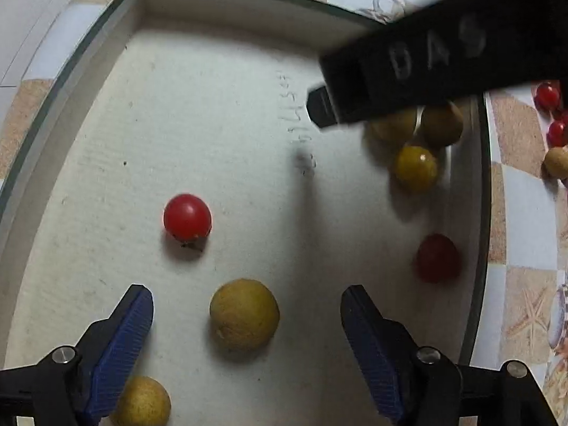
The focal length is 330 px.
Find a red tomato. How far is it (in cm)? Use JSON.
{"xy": [186, 217], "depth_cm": 12.8}
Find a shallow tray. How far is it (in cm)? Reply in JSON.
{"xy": [244, 2], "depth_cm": 15.7}
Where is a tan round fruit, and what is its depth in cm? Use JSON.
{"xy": [245, 315], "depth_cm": 11.2}
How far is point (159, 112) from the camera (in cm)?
15.8
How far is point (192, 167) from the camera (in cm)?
15.0
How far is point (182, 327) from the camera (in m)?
0.131
